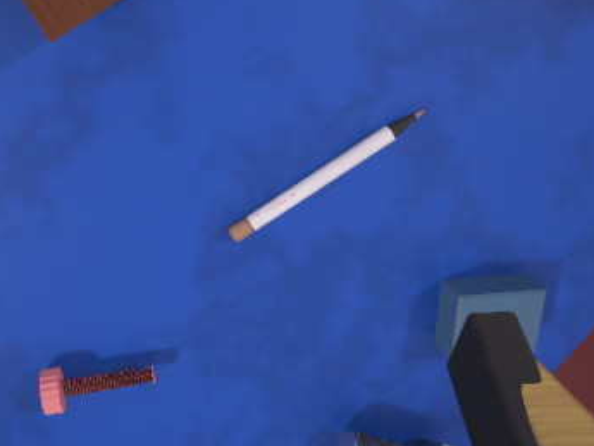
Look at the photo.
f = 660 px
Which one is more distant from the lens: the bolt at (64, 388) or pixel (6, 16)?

Probably the bolt at (64, 388).

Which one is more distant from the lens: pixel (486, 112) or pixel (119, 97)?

Probably pixel (486, 112).

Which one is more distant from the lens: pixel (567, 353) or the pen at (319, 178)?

Probably pixel (567, 353).

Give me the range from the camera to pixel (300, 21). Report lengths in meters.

Roughly 0.25 m.

